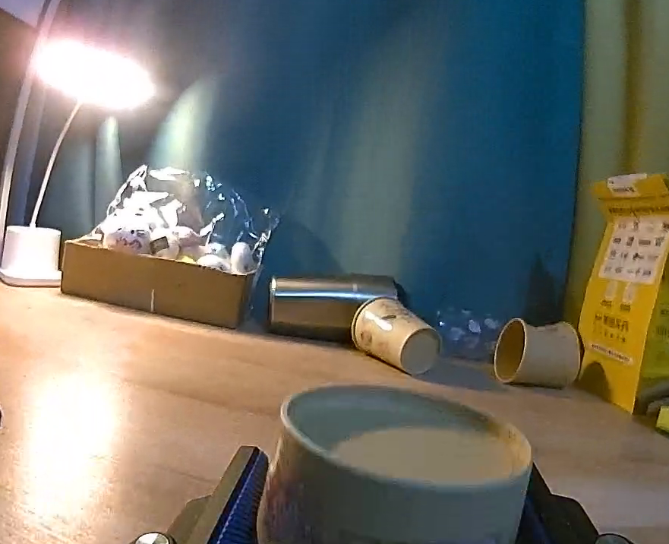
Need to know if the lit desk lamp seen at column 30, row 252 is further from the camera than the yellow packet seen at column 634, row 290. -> yes
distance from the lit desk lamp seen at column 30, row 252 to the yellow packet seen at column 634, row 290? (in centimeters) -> roughly 76.3 centimeters
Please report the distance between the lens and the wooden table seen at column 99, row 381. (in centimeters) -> Maybe 28.8 centimeters.
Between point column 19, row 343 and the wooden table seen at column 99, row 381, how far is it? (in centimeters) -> That's roughly 10.9 centimeters.
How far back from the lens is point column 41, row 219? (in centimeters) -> I'd say 61.7 centimeters.
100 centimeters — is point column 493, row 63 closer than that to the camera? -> yes
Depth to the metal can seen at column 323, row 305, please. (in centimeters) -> Its depth is about 54.3 centimeters.
